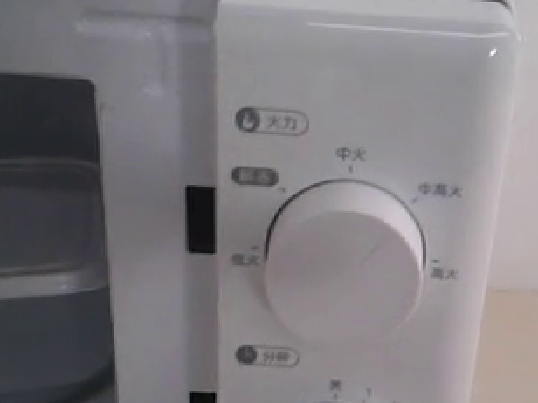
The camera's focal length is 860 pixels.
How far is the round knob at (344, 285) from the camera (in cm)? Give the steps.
Physical span ≈ 4.5 cm
Edges: (344, 182), (344, 341)
Span in the image = 341 − 182 = 159 px
Depth = focal length × physical span ÷ span in the image = 860 × 4.5 ÷ 159 = 24.3 cm
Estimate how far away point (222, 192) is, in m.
0.24
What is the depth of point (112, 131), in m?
0.26
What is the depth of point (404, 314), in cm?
23.8
